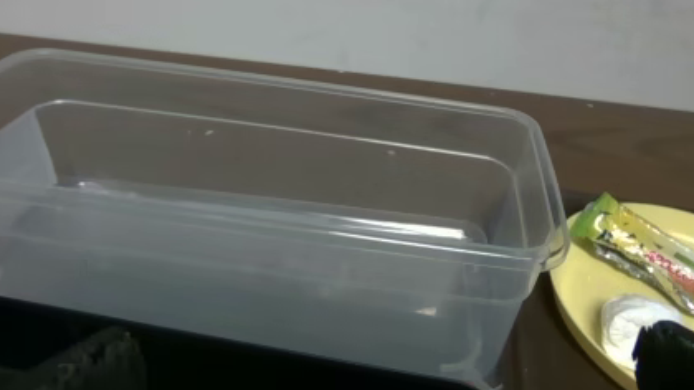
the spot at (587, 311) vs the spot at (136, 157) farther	The spot at (136, 157).
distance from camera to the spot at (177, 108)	0.348 m.
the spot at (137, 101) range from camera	0.350 m.
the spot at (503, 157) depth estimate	0.320 m.
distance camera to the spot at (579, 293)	0.330 m.
